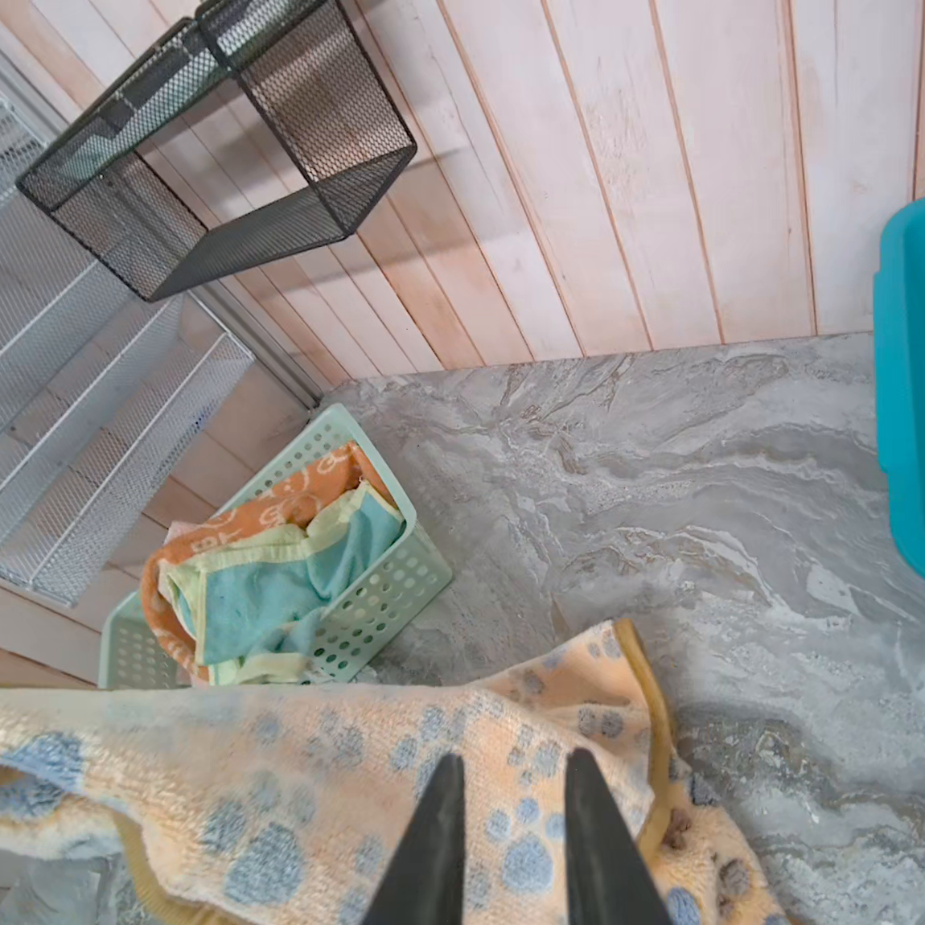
please estimate depth for the towel located at (92, 782)
No need to be exact.
18cm
Shift needed to aim at the towel located at (92, 782), excluding any forward motion? No need to be exact.
left by 14cm; down by 8cm
